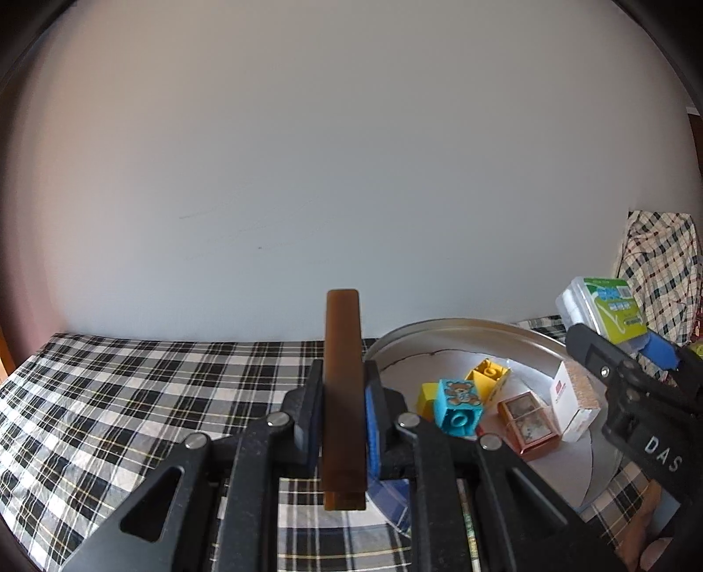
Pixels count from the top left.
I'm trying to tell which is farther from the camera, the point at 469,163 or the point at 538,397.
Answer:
The point at 469,163
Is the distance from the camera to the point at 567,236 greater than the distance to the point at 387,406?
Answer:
Yes
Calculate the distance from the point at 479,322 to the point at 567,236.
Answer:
326mm
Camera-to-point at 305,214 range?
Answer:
335mm
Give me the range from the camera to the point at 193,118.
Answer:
265mm
